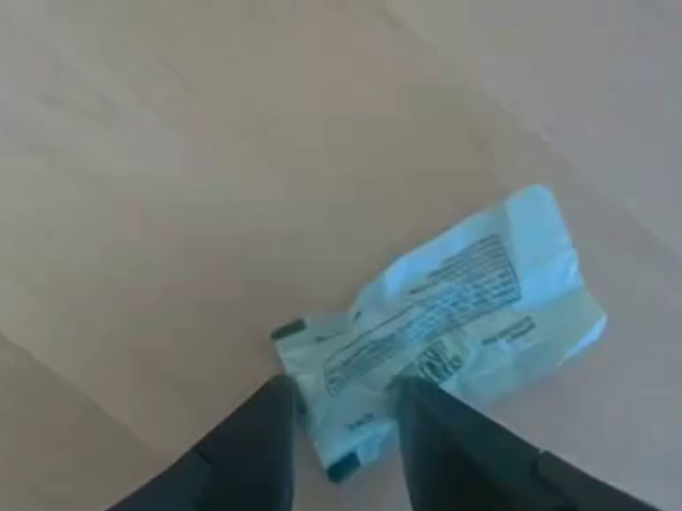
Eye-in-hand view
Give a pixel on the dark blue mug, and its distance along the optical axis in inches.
There isn't a dark blue mug in this view.
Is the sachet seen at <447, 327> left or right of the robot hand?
right
